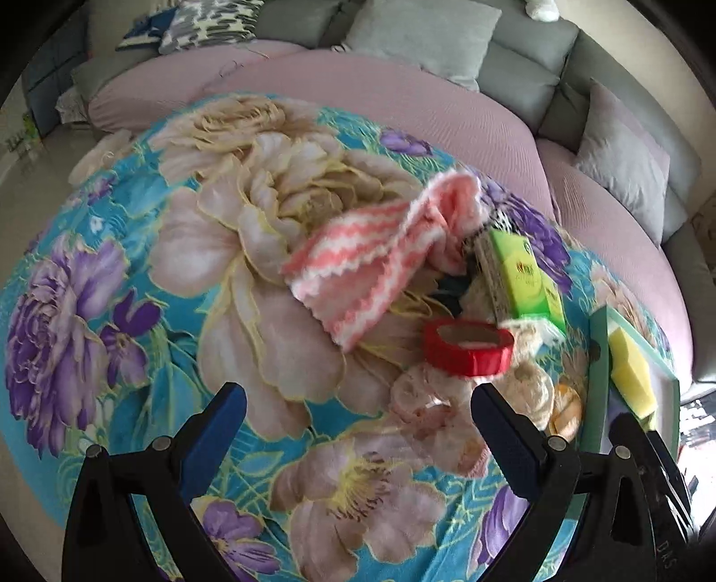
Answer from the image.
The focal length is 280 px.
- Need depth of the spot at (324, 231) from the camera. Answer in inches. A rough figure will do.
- Roughly 7 inches.
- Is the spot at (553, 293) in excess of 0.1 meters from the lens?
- Yes.
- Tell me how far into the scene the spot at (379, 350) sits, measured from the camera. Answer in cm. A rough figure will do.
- Roughly 18 centimeters.
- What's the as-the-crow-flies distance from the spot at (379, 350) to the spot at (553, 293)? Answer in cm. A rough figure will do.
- Roughly 17 centimeters.
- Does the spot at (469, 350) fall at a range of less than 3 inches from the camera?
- No.
